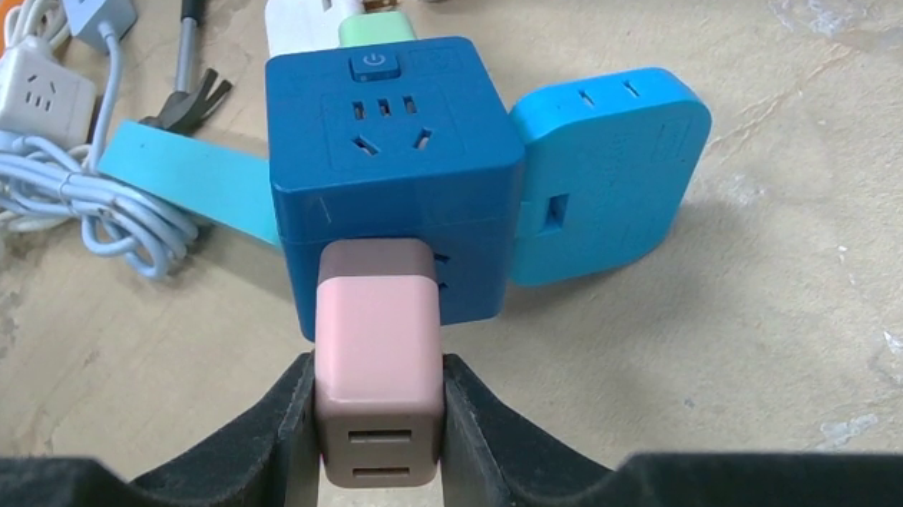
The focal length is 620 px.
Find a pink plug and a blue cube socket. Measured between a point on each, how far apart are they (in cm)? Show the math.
Pink plug: pixel (380, 390), depth ≈ 11.8 cm
Blue cube socket: pixel (397, 149), depth ≈ 14.2 cm
Difference across the image ≈ 5.0 cm
Depth difference = 14.2 - 11.8 = 2.4 cm
Distance = √(difference across the image² + depth difference²) = √(5.0² + 2.4²) = 5.5 cm
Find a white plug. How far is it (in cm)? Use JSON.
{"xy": [35, 96], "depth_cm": 41.2}
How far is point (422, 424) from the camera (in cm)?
11.9
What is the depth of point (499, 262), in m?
0.16
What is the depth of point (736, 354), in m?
0.18
